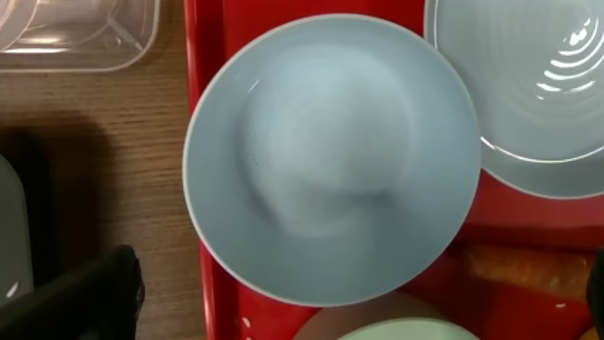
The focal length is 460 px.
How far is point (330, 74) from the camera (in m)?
0.219
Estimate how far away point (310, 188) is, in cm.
22.7
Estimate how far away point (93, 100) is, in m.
0.201
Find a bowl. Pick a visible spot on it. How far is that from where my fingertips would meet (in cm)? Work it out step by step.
Where the fingertips would meet: pixel (363, 269), depth ≈ 9.5 cm
Bowl: pixel (331, 162), depth ≈ 22.8 cm
Ahead = object depth − fingertip depth = 22.8 − 9.5 = 13.3 cm
Right of the fingertips ≈ -1.7 cm
Down from the fingertips ≈ -0.6 cm
Straight-line distance = √(ahead² + right² + down²) = √(13.3² + (-1.7)² + (-0.6)²) = 13.4 cm
